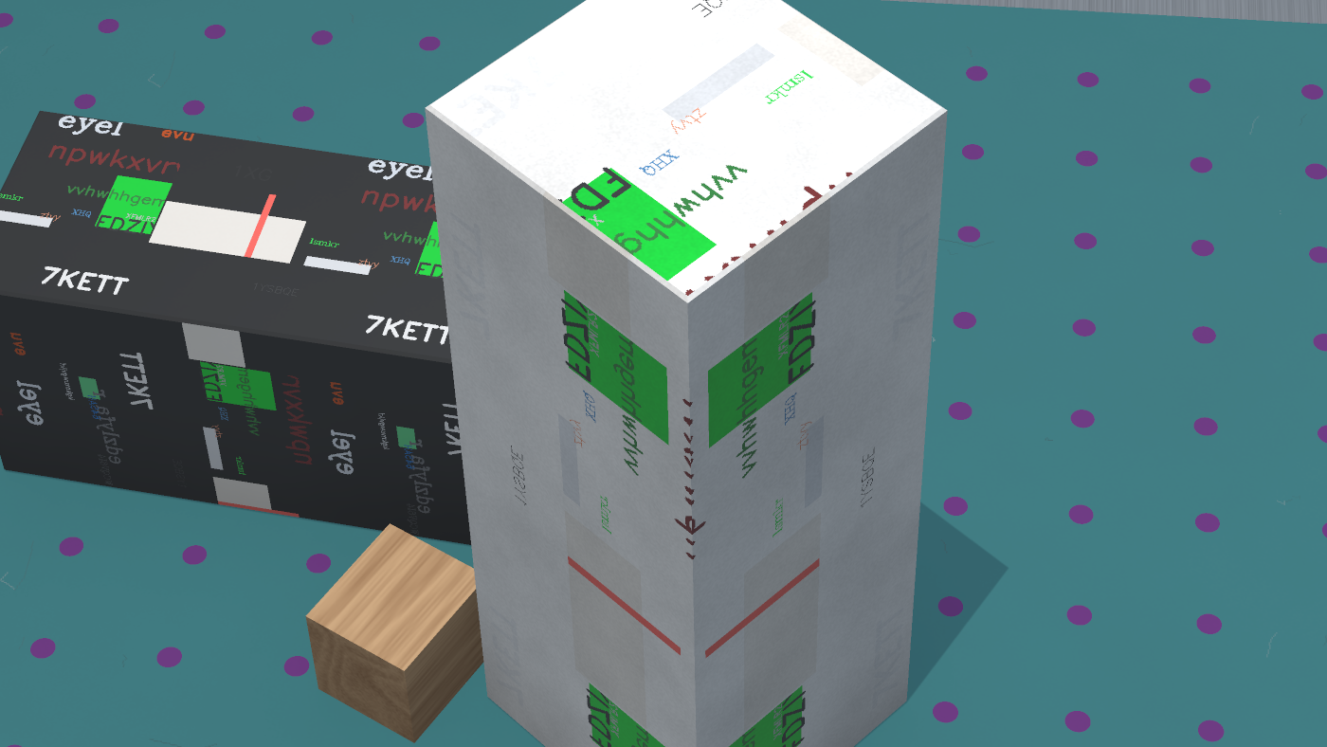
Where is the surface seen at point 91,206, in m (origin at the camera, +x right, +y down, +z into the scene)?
(-0.146, -0.043, 0.805)

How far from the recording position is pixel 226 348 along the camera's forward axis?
0.784 metres

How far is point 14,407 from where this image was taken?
82.1cm

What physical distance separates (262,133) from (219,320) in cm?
15.9

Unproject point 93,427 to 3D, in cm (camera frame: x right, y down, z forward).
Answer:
(-14.9, 1.4, 82.0)

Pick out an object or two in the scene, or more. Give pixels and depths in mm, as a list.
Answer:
- block [398,633]: 768 mm

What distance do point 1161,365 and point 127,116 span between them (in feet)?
1.025

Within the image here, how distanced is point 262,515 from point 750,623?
185 mm

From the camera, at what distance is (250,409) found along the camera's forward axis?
800 mm

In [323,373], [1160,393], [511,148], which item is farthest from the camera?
[1160,393]

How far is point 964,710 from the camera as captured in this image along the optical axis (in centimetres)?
78.8

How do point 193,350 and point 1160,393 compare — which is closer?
point 193,350

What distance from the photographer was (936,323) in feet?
2.862

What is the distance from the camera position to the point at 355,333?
77.5 cm

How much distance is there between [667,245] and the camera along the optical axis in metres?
0.609

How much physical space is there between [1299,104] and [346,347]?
1.031ft

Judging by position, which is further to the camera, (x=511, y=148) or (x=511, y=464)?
(x=511, y=464)

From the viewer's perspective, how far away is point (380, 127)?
92.7 centimetres
